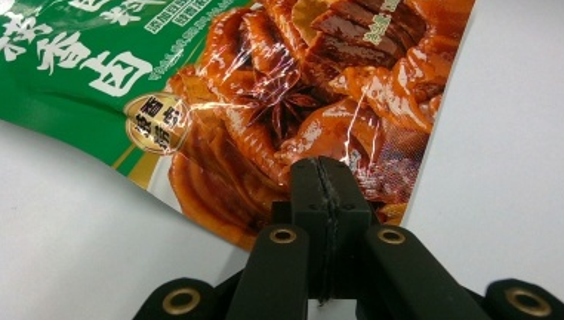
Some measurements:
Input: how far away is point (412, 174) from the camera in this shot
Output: It's roughly 114 mm from the lens.
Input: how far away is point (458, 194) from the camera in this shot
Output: It's roughly 118 mm from the lens.
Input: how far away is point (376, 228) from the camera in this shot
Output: It's roughly 72 mm from the lens.
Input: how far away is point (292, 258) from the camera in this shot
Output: It's roughly 62 mm from the lens.
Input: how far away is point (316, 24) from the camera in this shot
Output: It's roughly 142 mm from the lens.
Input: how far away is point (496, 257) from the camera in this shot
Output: It's roughly 107 mm from the lens.
